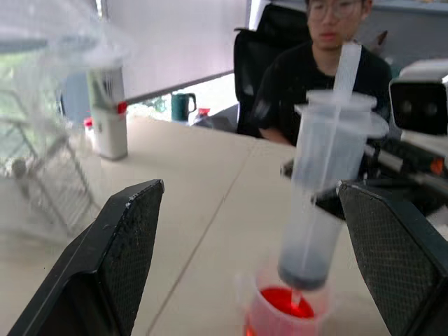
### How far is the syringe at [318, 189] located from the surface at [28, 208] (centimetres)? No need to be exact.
27 centimetres

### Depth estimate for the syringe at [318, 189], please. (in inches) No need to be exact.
7 inches

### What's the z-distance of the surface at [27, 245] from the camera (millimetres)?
330 millimetres

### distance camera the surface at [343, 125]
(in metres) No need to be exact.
0.15 metres

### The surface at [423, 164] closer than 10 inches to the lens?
yes

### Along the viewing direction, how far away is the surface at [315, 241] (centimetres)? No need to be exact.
18 centimetres

